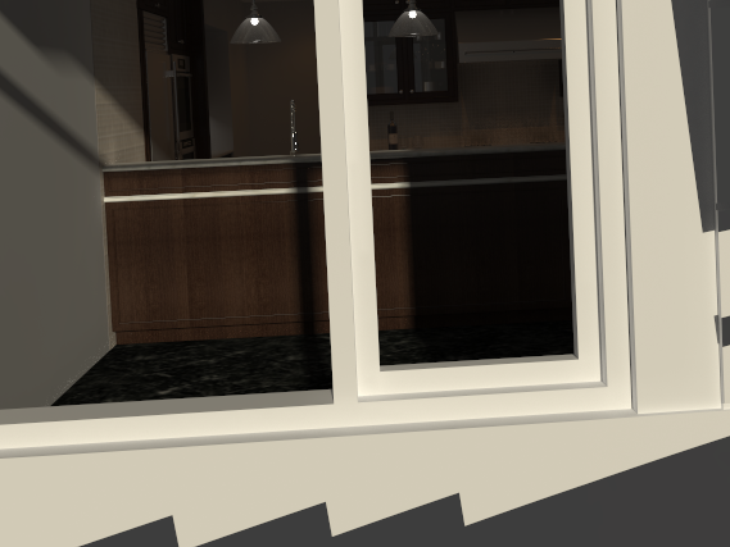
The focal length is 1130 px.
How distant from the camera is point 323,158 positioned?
9.79ft

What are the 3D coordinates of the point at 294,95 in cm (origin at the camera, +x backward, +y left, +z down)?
(-1354, 85, -214)

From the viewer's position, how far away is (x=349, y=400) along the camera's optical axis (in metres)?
3.09

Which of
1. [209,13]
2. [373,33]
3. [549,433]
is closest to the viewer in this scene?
[549,433]

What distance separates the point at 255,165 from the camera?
684 centimetres

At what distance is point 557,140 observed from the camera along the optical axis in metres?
10.1

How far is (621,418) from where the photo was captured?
9.91 ft

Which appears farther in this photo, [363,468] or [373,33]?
[373,33]

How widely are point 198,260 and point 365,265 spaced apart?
3.98 metres

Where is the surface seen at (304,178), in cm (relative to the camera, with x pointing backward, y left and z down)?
(-685, 36, -57)

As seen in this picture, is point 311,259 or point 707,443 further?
point 311,259

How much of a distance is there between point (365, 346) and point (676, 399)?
846 millimetres

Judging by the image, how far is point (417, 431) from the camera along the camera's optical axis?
3.02 m

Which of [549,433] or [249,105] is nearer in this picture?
[549,433]

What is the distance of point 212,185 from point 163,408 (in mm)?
3838

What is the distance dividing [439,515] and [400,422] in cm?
26

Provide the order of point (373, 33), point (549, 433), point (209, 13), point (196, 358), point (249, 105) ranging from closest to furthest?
1. point (549, 433)
2. point (196, 358)
3. point (373, 33)
4. point (209, 13)
5. point (249, 105)

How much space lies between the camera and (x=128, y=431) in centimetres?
310

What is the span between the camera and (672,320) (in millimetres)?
3007

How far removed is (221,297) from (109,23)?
186 centimetres

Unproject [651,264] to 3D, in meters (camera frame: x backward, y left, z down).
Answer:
(-2.98, -0.76, -0.02)

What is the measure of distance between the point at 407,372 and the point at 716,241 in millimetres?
903

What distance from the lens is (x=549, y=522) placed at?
121 inches
